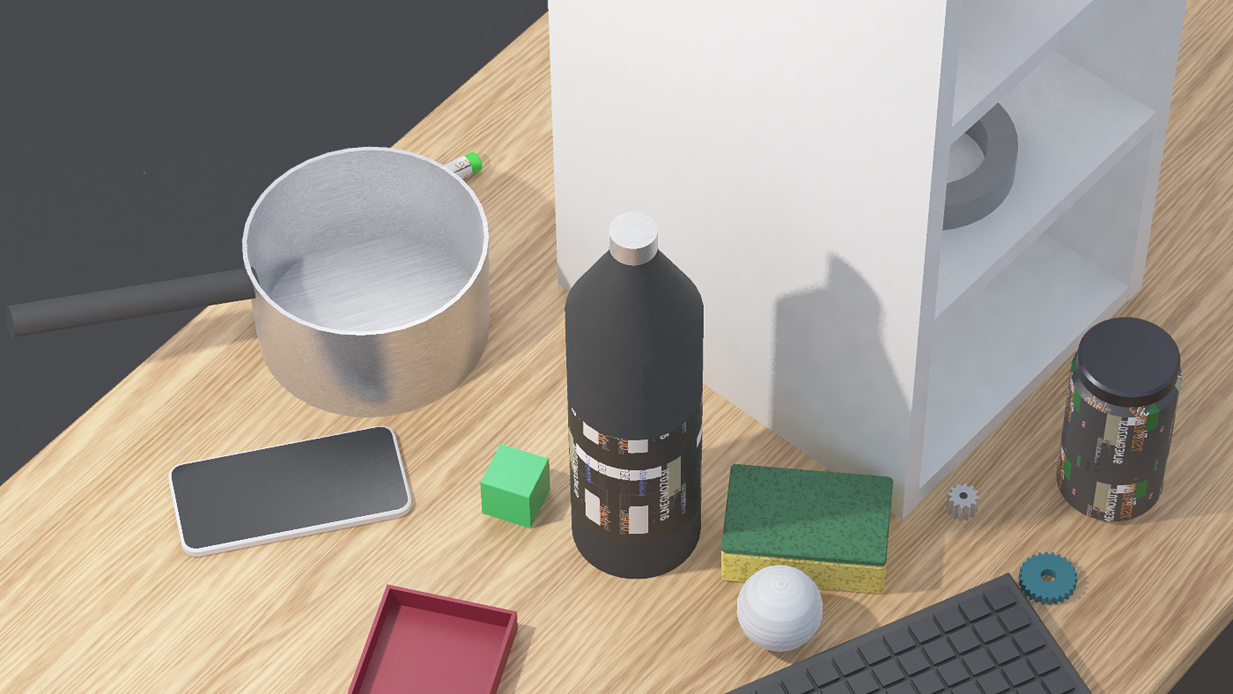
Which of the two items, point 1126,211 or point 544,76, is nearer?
point 1126,211

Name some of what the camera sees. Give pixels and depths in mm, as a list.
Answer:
- phone (289, 490): 2550 mm
- pot (339, 284): 2669 mm

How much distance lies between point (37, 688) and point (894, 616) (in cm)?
57.0

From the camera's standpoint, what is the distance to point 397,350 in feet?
8.343

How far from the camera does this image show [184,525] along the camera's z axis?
253.2cm

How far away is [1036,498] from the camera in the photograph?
2549mm

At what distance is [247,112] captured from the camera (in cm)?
375.8

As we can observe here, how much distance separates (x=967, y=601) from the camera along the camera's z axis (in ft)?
8.124

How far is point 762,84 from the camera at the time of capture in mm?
2329

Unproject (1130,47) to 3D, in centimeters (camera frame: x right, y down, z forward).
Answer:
(34.1, -19.9, 247.6)

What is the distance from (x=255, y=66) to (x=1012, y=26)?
1.620 meters

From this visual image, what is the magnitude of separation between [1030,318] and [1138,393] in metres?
0.212

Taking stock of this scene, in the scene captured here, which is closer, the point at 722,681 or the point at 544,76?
the point at 722,681

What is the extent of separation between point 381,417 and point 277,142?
1175 millimetres

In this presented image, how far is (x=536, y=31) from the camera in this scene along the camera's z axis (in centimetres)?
282.7

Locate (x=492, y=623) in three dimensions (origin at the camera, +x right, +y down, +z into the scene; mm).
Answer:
(-82, 184, 2485)

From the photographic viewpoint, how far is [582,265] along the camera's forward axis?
2.631 meters

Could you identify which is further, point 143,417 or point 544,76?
point 544,76
